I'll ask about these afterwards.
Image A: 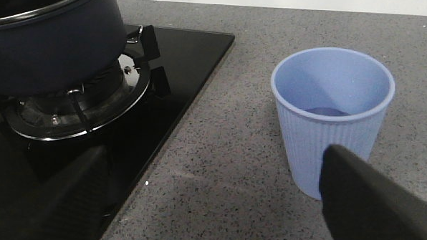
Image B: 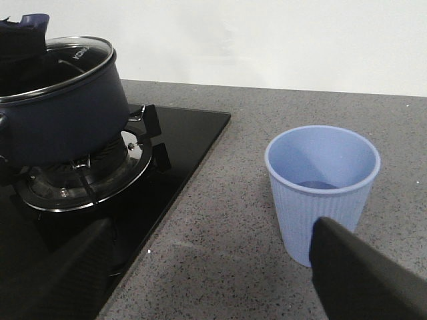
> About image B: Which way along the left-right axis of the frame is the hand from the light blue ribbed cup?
Left.
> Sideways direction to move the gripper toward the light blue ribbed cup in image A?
Right.
